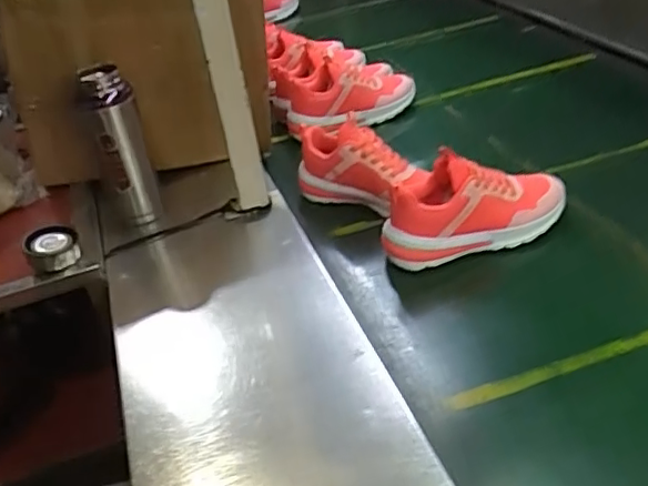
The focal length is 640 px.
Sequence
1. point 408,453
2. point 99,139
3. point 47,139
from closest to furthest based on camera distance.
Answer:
point 408,453
point 99,139
point 47,139

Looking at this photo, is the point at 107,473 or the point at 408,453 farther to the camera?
the point at 107,473

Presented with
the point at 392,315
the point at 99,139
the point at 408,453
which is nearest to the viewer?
the point at 408,453

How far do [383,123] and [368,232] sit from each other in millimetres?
335

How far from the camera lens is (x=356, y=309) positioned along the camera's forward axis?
2.629 ft

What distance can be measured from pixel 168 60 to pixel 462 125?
22.15 inches

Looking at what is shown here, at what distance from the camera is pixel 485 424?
2.416 ft

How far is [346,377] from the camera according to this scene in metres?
0.664

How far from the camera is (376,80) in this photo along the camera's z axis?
121.2cm

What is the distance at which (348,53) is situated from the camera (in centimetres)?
137.7

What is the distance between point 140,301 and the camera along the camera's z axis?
102.8 cm

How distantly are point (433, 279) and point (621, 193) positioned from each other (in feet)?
1.975

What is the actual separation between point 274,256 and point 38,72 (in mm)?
497

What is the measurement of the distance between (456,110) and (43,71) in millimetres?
720

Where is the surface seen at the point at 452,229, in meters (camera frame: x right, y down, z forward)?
(0.163, -0.018, 0.818)

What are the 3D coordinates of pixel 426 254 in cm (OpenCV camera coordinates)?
(13.3, 1.5, 83.4)

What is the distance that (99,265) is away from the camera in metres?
0.846

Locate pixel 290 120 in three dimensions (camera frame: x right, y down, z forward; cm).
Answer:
(-6.2, -22.5, 118.1)

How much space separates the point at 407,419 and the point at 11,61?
82.1cm

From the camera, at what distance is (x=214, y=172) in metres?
1.076

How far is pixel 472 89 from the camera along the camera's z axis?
1.287 metres

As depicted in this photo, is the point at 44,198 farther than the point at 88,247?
Yes

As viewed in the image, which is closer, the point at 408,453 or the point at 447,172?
the point at 408,453
